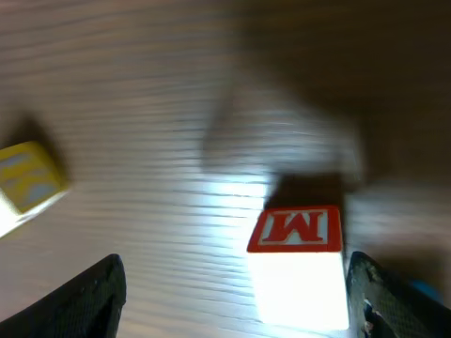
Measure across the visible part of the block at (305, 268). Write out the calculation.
Actual span ≈ 3.0 cm
Endpoints: (251, 273), (342, 266)
Span in the image = sqrt((342 - 251)^2 + (273 - 266)^2) = 91 px
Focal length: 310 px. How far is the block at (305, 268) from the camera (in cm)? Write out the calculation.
Depth = focal length * actual span / span in the image = 310 * 3.0 / 91 = 10.2 cm
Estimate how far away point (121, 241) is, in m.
0.155
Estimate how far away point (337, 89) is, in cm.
10.3
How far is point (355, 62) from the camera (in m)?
0.098
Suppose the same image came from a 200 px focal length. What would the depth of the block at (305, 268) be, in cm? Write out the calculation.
Depth = focal length * actual span / span in the image = 200 * 3.0 / 91 = 6.6 cm
